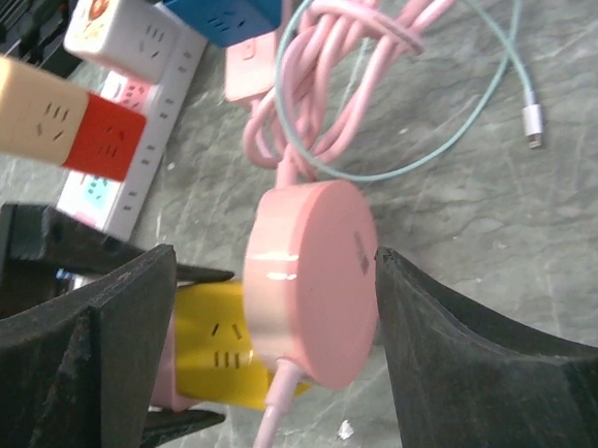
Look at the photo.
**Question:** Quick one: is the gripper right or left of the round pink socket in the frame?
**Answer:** left

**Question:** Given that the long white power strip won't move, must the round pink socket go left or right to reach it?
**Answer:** left

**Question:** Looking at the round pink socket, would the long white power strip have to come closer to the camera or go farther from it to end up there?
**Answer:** closer

